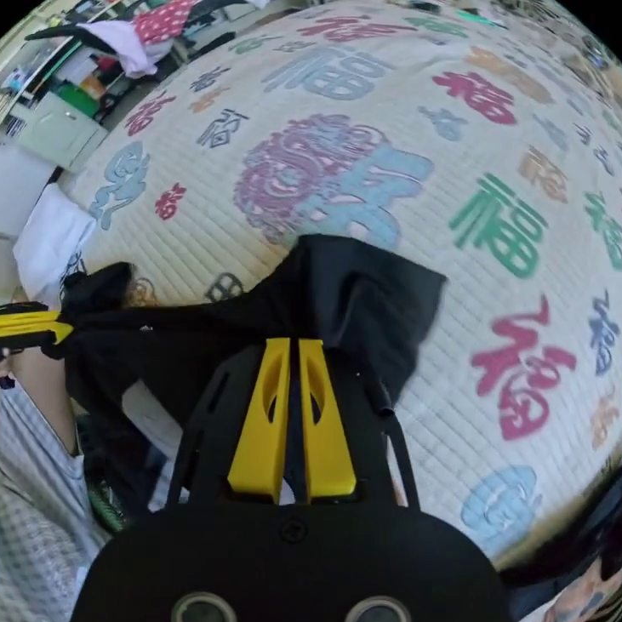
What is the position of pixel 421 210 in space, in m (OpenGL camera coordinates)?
(0.114, 0.107, -0.227)

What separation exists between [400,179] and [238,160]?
0.200 meters

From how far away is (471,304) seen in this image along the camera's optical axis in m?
0.204

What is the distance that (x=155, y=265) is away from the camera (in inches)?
10.94

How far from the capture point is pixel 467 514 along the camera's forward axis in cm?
16.5

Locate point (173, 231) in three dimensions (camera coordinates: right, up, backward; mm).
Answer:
(-179, 110, -279)

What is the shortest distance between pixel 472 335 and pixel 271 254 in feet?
0.705

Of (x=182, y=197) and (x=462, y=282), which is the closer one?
(x=462, y=282)

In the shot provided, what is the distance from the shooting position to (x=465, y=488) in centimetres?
17.3

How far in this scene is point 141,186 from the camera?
12.21 inches

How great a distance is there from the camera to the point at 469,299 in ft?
0.674

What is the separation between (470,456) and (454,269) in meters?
0.186

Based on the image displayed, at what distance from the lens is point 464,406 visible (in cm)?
19.0

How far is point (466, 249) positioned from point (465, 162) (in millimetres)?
120

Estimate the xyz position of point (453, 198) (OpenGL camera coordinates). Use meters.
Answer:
(0.154, 0.126, -0.223)

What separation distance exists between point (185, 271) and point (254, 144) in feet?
0.625

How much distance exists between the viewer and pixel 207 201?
0.902 feet

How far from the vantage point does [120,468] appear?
0.624 feet

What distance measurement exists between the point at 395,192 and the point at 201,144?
28.7cm

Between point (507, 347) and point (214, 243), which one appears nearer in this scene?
point (507, 347)
